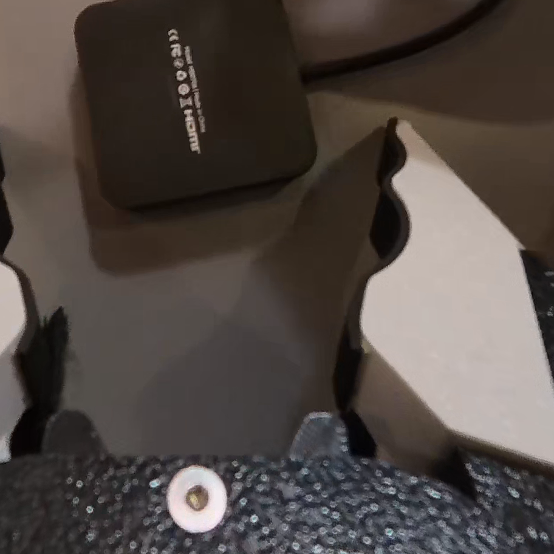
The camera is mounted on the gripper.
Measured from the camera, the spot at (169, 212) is 14 centimeters away.
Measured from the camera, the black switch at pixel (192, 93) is 13 centimeters away.
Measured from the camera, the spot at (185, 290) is 14 centimeters away.
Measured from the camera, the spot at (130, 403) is 14 centimeters away.
